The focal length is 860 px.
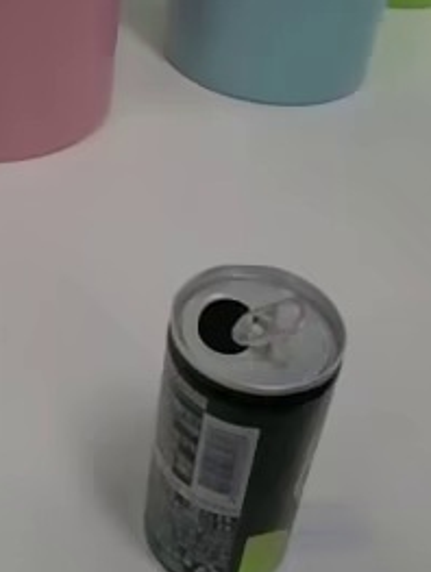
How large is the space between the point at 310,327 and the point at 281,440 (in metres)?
0.034

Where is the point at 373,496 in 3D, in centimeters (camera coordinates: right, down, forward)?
(6.0, 7.9, 34.1)

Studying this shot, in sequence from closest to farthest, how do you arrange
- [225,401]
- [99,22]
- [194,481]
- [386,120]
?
[225,401], [194,481], [99,22], [386,120]

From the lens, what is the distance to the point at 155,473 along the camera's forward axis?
28.9 cm

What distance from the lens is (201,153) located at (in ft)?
1.688

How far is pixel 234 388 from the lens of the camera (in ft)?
0.789

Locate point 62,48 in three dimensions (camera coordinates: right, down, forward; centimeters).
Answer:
(-8.4, -13.0, 45.3)

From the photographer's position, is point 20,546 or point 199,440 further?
point 20,546

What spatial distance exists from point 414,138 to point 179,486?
0.351 m

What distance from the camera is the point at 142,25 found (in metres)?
0.644

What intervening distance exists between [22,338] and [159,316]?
6.3cm

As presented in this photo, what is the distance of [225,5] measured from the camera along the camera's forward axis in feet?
1.763

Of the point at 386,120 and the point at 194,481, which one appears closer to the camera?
the point at 194,481

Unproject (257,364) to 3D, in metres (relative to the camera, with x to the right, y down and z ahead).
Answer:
(0.012, 0.021, 0.248)

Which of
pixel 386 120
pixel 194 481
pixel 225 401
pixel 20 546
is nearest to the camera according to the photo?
pixel 225 401

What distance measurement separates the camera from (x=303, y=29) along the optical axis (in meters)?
0.539

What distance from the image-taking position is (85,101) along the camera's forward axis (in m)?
0.491

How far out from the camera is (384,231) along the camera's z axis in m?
0.472

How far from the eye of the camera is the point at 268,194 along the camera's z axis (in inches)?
19.25

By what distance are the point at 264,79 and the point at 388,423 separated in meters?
0.276

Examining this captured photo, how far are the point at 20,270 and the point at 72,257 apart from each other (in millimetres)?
27

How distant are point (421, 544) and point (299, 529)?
0.045 meters
